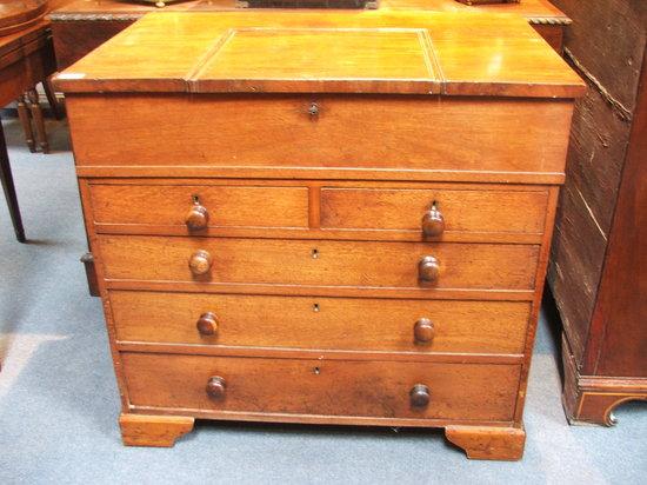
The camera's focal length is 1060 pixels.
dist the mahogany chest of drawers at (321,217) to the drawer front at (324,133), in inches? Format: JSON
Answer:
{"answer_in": 6.8}
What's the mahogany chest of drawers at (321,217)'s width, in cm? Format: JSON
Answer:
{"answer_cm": 92.2}
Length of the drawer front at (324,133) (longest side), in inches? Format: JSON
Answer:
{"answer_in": 36.0}
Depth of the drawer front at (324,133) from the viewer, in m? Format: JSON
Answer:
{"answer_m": 1.972}
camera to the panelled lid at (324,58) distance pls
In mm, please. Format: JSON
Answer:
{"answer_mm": 2035}
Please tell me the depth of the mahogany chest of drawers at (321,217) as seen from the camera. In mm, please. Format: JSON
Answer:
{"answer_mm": 2050}
